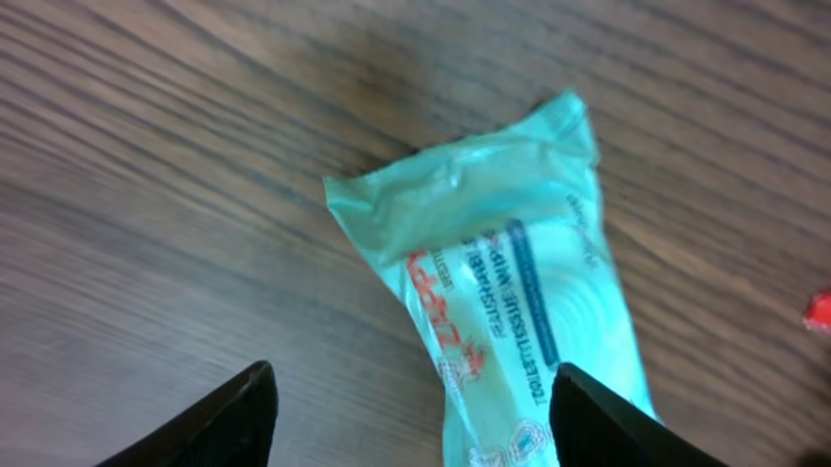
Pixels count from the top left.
How far do the arm's fingertips sit from the teal packet? (in cm) Number only.
5.4

